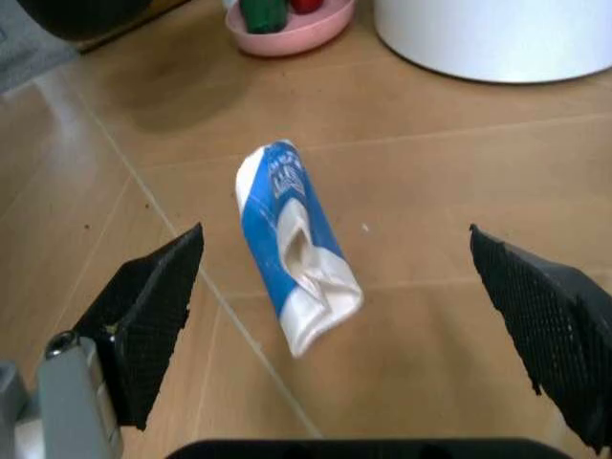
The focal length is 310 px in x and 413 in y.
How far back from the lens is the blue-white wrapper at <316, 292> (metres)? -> ~0.211 m
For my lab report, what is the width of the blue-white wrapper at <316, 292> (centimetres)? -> ~6.1 cm
